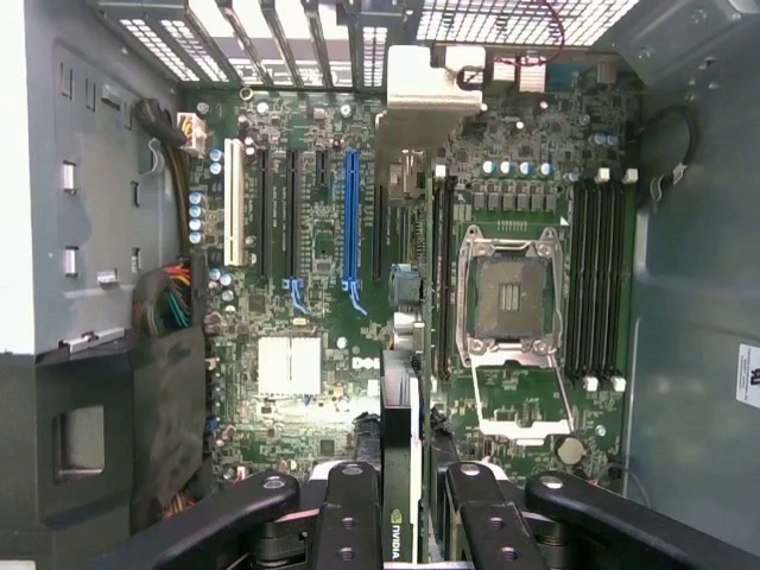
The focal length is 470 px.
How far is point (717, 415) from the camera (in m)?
0.254
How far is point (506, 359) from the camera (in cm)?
33.2
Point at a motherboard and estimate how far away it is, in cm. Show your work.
Position in the image: (321, 278)
Edges: (208, 287), (628, 273)
Span in the image = sqrt((628 - 208)^2 + (287 - 273)^2) = 420 px
Real span ≈ 30.3 cm
Depth = focal length * real span / span in the image = 470 * 30.3 / 420 = 33.9 cm
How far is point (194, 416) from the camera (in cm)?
29.7
